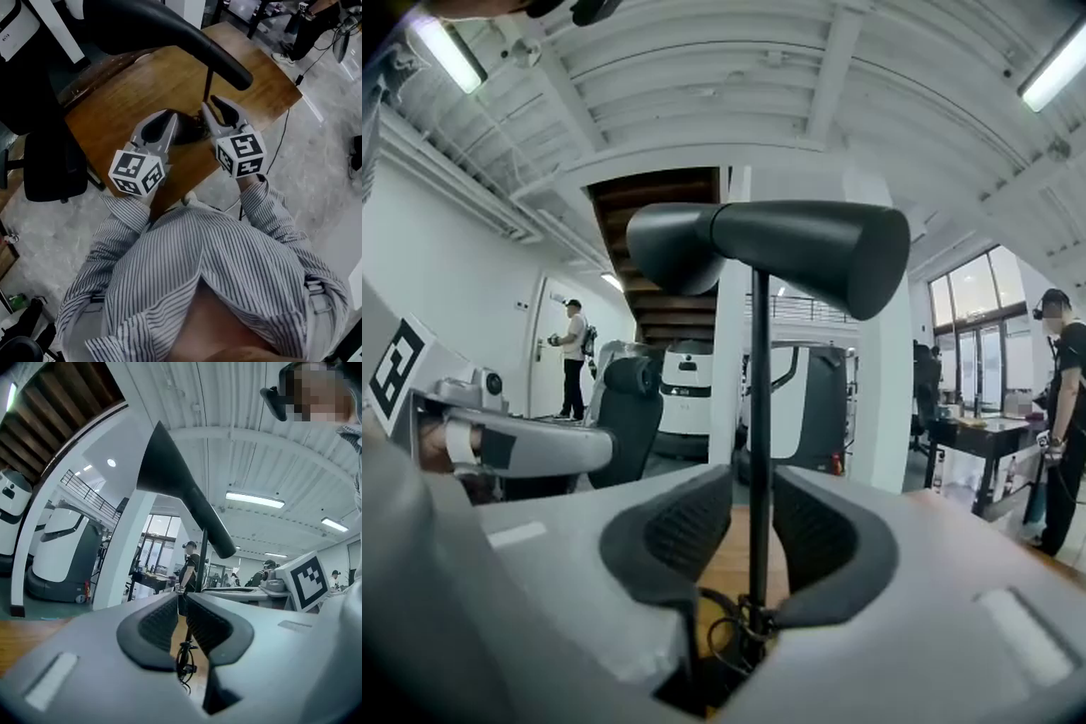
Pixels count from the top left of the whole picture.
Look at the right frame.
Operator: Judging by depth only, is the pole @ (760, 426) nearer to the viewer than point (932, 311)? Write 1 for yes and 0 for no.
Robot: 1
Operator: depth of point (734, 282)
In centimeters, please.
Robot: 126.9 centimeters
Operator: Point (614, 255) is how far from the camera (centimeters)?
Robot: 213.8 centimeters
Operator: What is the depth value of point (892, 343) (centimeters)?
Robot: 85.5 centimeters
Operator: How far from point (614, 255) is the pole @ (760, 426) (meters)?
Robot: 2.672 meters
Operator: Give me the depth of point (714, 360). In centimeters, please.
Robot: 123.3 centimeters
